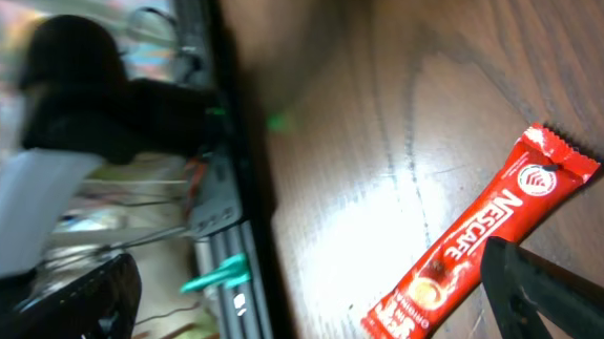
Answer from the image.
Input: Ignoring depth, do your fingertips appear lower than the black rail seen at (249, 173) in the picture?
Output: Yes.
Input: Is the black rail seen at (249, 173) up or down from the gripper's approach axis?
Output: Down.
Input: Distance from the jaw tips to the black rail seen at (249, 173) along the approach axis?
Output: Approx. 19.3 cm.
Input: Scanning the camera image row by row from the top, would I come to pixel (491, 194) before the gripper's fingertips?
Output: Yes.
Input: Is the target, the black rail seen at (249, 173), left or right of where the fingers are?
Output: Left.
